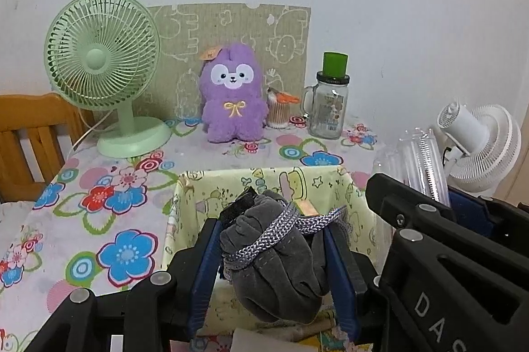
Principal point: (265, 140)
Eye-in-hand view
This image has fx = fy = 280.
Operator: Relative to the camera, what is the 3D location of the purple plush? Give three values in mm along the axes x right, y down, z forward.
Robot: -81, -144, 559
Operator: position of the green fan wrt camera, x right, y down, z forward, units mm?
Robot: -265, -172, 359
